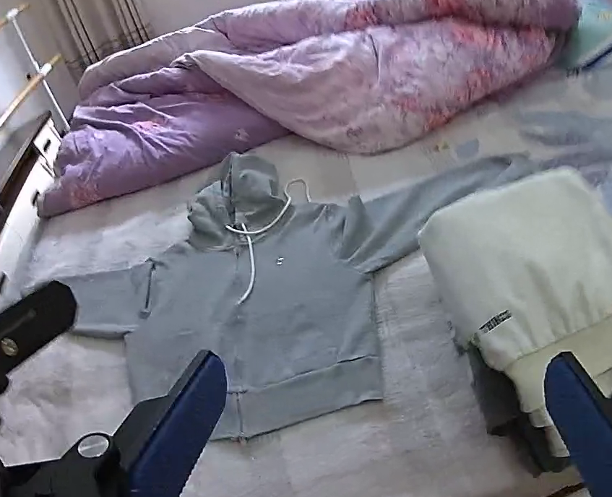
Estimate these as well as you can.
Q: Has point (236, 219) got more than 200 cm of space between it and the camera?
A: No.
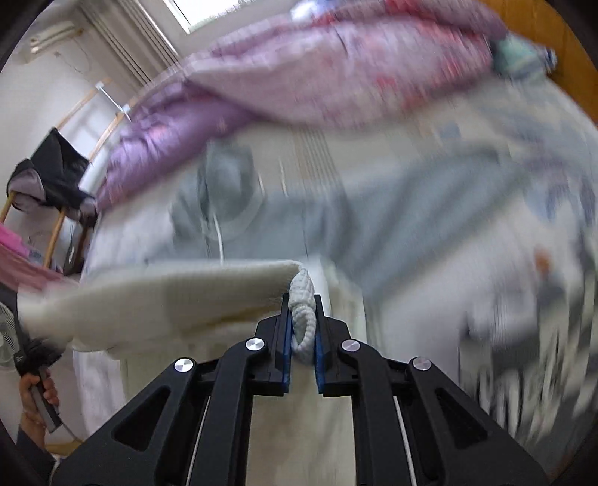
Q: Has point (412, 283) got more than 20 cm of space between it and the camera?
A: Yes.
